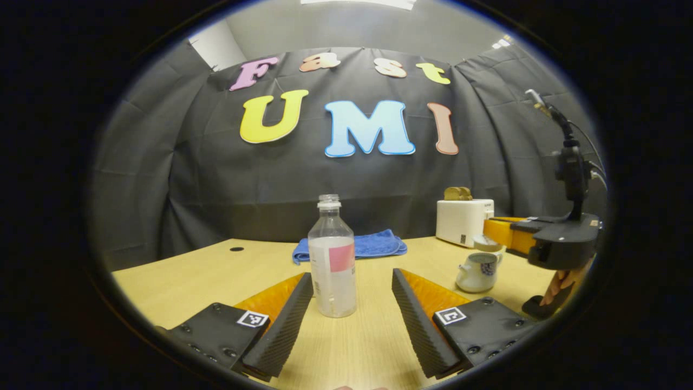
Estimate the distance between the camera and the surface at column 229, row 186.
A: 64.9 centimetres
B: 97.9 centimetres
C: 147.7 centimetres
A
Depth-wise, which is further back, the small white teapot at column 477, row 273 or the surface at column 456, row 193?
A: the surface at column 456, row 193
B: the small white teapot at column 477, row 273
A
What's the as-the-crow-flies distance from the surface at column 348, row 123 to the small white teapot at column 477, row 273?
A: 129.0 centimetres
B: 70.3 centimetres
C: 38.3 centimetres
B
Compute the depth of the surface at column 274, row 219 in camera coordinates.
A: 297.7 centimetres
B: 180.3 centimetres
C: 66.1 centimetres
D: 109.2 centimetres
C
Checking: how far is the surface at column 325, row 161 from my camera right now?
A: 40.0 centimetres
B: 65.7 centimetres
B
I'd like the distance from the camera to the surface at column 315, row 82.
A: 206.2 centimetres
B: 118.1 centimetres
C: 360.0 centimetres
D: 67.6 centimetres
D
